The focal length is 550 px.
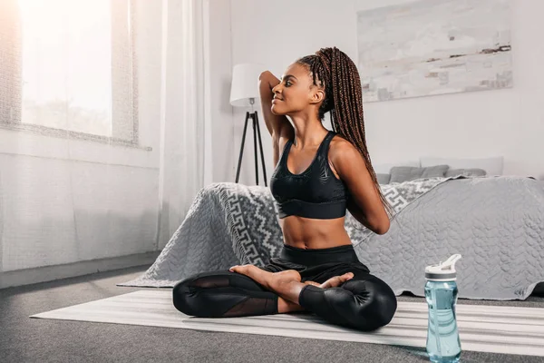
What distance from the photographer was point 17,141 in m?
2.71

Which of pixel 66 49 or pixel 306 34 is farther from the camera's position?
pixel 306 34

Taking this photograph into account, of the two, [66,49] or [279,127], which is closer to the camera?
[279,127]

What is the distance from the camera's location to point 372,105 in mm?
4590

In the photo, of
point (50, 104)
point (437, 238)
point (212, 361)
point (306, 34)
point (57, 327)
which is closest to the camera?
point (212, 361)

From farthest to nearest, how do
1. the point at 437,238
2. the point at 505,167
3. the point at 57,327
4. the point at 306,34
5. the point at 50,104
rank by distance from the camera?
the point at 306,34 > the point at 505,167 > the point at 50,104 > the point at 437,238 > the point at 57,327

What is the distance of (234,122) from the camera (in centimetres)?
513

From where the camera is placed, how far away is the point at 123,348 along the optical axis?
52.7 inches

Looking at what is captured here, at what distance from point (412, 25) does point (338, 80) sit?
3070 mm

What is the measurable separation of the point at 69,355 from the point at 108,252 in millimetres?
2068

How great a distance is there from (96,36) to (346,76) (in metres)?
2.16

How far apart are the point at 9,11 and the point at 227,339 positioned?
213 centimetres

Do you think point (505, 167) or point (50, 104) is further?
point (505, 167)

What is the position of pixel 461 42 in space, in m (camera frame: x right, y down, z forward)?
(1.48, -1.08, 4.27)

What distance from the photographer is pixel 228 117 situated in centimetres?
507

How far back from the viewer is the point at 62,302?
216cm

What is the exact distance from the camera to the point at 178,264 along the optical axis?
2588mm

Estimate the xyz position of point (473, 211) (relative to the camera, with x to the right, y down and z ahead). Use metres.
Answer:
(0.81, 0.12, 2.19)

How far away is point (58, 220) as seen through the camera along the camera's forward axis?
115 inches

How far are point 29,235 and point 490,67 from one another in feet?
11.2

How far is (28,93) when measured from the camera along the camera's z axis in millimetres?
2781

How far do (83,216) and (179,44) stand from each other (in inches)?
66.8

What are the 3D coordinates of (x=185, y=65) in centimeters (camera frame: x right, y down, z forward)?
(-67, -89, 423)
